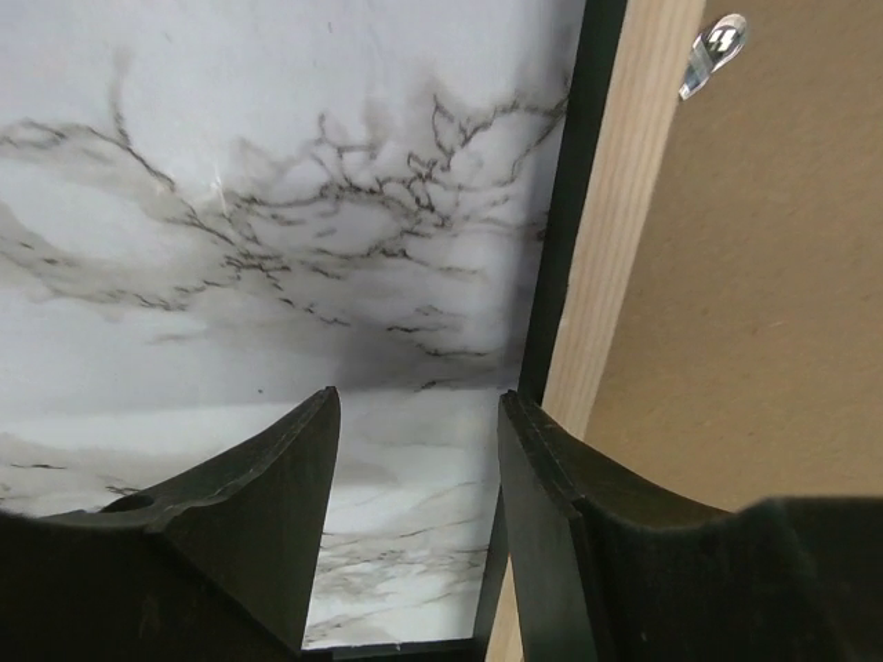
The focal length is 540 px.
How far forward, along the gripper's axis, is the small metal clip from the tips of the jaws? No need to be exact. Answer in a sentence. Along where the gripper points, the separation between its tips and the small metal clip is 3 cm.
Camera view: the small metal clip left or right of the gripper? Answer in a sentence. Horizontally, the small metal clip is offset from the gripper to the right.
